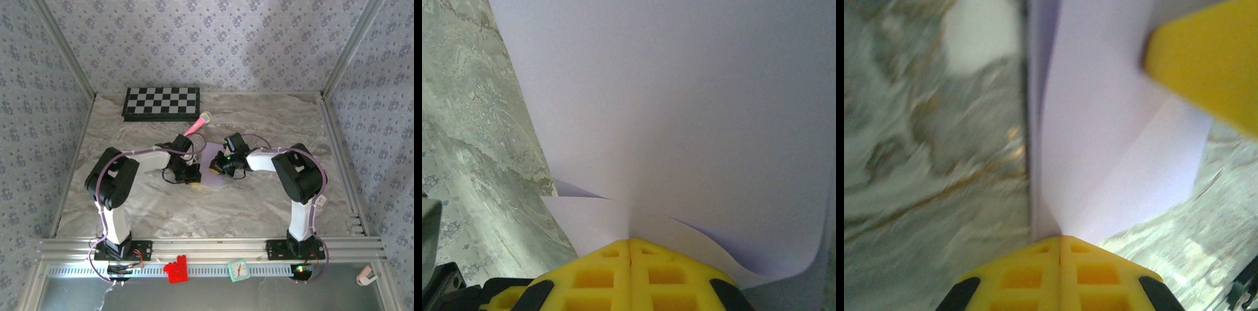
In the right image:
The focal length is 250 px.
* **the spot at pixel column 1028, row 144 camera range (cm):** 7
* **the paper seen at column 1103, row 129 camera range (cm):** 8
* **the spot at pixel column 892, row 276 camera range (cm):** 6
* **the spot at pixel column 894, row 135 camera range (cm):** 5
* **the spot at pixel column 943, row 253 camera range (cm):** 7
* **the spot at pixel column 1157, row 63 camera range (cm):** 7
